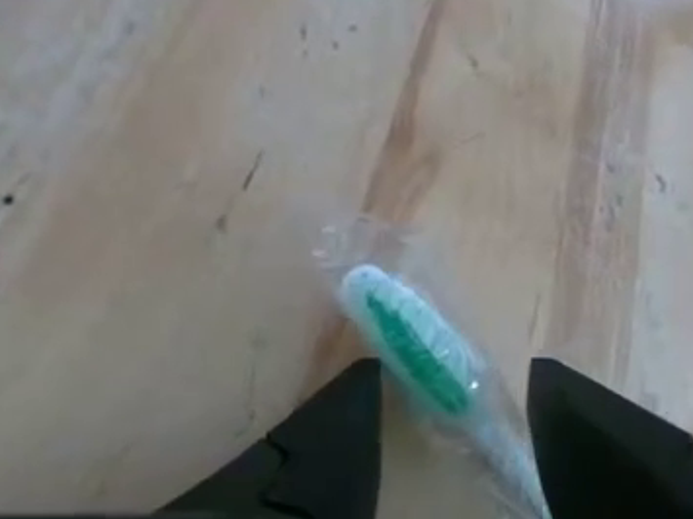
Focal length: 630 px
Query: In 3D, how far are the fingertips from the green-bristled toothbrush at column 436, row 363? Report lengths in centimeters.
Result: 0.9 centimeters
